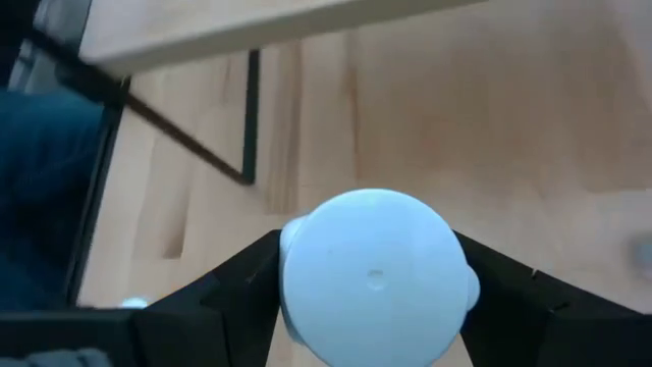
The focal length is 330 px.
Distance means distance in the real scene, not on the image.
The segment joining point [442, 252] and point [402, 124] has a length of 18.5 cm.
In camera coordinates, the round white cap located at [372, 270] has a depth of 6.7 cm.
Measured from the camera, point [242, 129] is 27.5 cm away.
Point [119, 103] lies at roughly 14.5 cm from the camera.
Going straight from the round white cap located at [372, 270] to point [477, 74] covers 22.4 cm.
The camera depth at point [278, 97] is 27.7 cm.
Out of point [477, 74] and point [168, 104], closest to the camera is point [477, 74].
